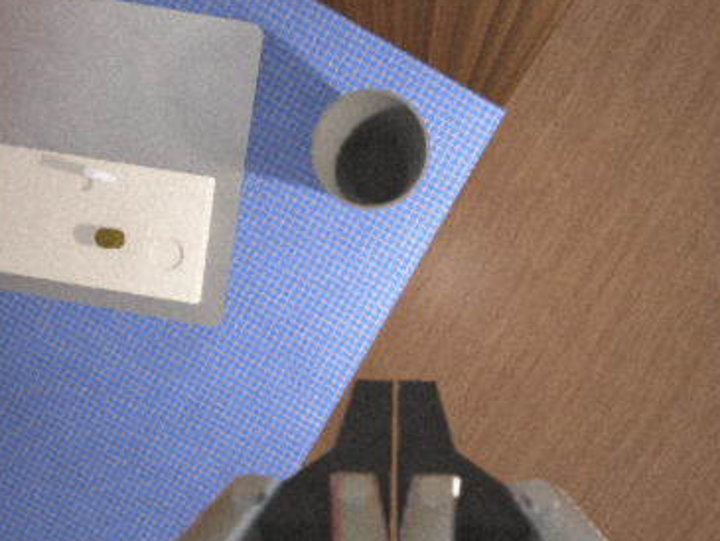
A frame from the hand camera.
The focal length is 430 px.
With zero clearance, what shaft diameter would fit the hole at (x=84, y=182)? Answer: 1.6 cm
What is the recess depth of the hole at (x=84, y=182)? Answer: 0.5 cm
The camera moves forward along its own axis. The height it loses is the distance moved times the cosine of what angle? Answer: 6°
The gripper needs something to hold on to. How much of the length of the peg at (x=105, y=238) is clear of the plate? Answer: 1.5 cm
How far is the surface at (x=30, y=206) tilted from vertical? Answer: 90°
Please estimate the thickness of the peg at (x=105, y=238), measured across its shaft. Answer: 2.0 cm
